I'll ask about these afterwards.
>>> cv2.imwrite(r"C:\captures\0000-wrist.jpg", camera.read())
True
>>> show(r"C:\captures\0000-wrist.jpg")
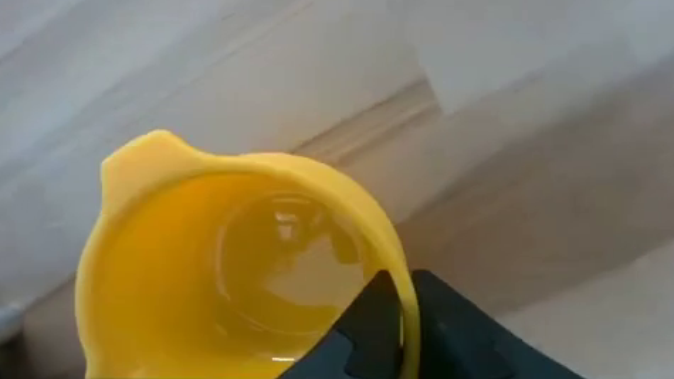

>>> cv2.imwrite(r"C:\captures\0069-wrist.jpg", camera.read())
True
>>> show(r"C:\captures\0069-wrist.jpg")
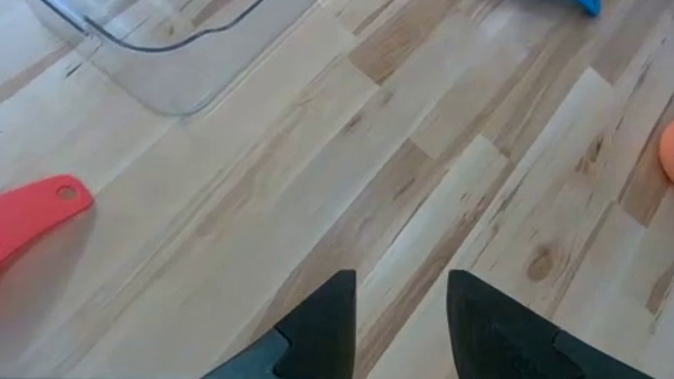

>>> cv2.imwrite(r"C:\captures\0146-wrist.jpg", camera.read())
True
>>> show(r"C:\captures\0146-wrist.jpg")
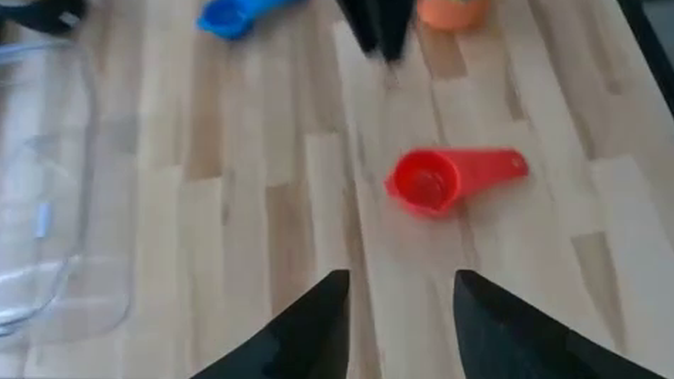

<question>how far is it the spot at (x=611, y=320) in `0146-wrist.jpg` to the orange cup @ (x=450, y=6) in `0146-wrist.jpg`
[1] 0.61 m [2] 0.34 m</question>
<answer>2</answer>
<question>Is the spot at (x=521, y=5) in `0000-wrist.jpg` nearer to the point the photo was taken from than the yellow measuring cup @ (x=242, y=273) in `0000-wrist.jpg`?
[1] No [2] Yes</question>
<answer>2</answer>
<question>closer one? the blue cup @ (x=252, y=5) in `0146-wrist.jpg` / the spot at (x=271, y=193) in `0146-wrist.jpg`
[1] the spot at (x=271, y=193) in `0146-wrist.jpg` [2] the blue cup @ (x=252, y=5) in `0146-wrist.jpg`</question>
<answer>1</answer>
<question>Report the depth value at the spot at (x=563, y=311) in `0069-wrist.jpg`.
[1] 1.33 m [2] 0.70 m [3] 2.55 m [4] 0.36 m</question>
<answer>4</answer>
